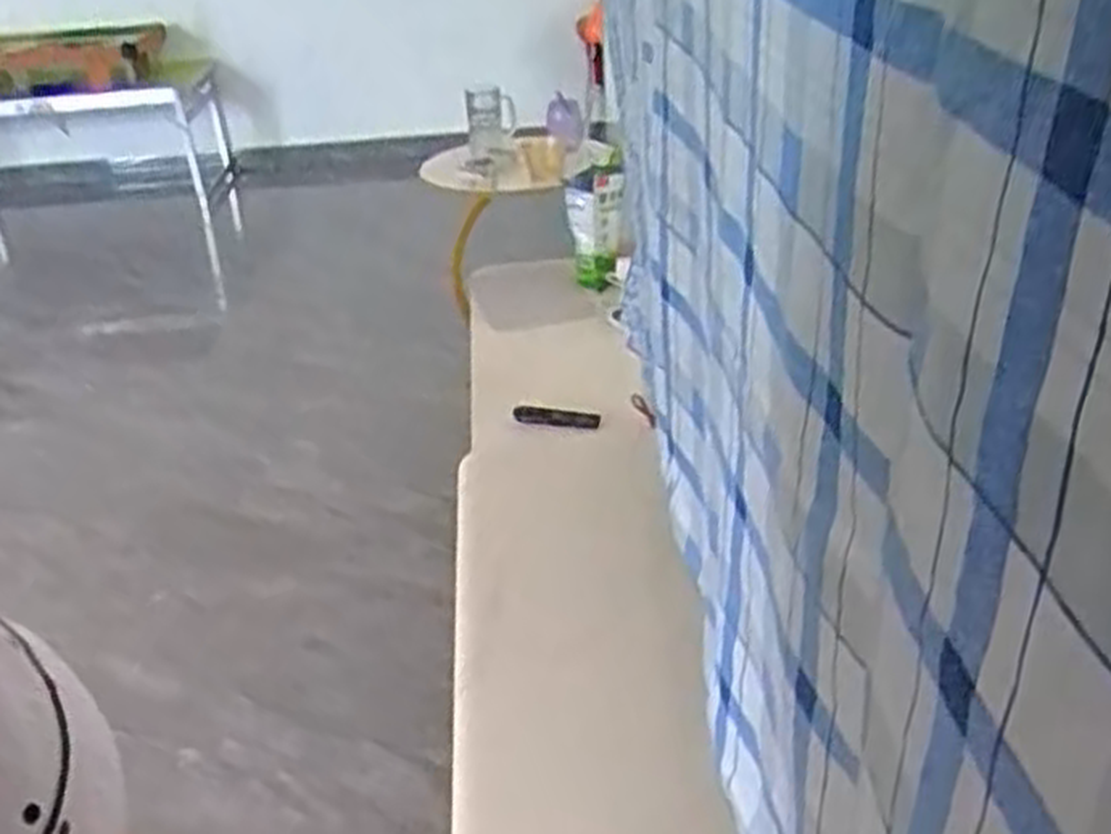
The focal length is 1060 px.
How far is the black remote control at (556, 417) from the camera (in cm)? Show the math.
Opposite edges: (512, 413), (600, 422)
Actual size across the view ≈ 14.9 cm
Size in pixels = √((600 - 512)² + (422 - 413)²) = 88 px
Distance from the camera = focal length × actual size / size in pixels = 1060 × 14.9 / 88 = 179.5 cm
